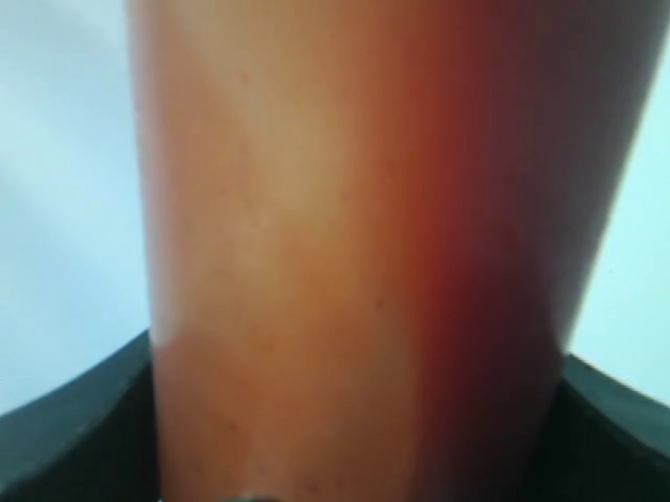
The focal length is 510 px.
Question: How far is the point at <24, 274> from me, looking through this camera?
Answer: 408 millimeters

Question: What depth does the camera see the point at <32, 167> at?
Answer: 391 millimeters

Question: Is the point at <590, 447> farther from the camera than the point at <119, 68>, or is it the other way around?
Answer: The point at <119, 68>

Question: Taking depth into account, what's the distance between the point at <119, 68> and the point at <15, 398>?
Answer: 281 millimeters

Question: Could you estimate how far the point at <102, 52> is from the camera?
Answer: 381 millimeters

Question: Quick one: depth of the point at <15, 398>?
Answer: 426 millimeters

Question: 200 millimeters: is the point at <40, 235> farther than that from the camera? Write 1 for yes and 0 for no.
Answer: 1

